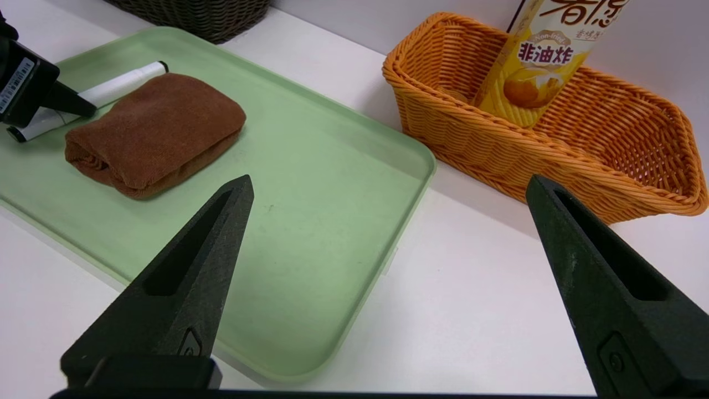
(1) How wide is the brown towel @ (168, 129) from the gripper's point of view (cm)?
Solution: Approximately 8.4 cm.
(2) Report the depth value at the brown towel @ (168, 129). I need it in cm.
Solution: Looks like 27.5 cm.
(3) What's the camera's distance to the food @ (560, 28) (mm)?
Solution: I'd say 282 mm.
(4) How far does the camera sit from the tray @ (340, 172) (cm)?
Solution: Roughly 34.8 cm from the viewpoint.
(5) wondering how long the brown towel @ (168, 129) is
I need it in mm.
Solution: That's around 126 mm.
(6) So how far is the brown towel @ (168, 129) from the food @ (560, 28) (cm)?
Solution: My estimate is 31.6 cm.
